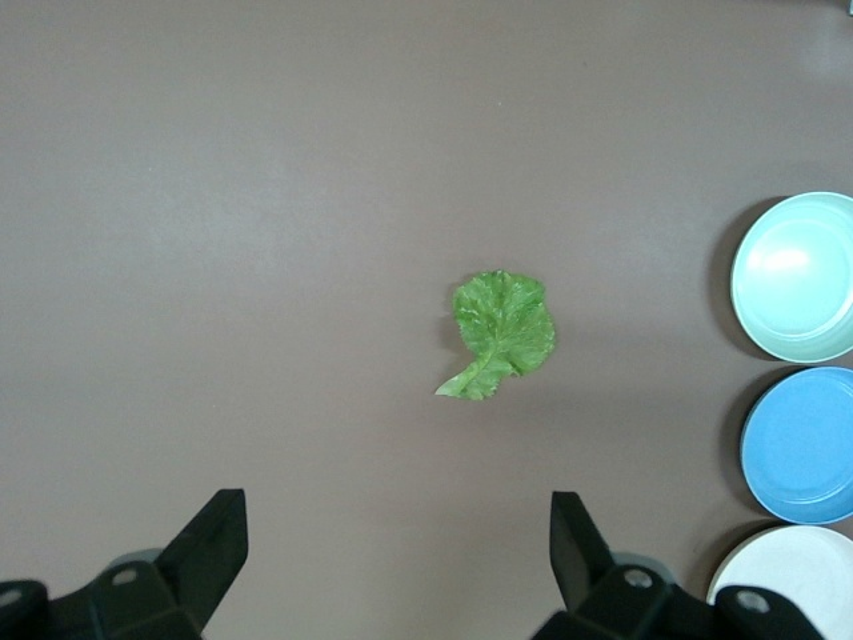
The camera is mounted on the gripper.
Along the gripper's forward direction, how far do the fingertips have left to the lettuce near <501, 331>, in centimeters? Number only.

43.2

Sideways and up-down adjustment to point the claw at the lettuce near <501, 331>, in centimeters? Number only. Count left and down as positive.

(-9.1, -1.8)

